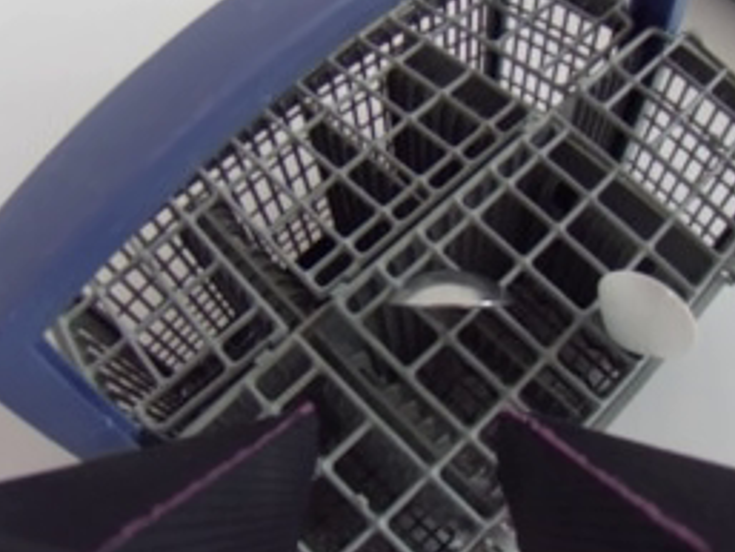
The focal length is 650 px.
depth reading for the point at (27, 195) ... 84 mm
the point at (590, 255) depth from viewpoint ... 168 mm
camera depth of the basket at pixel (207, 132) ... 84 mm
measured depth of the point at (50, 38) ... 418 mm
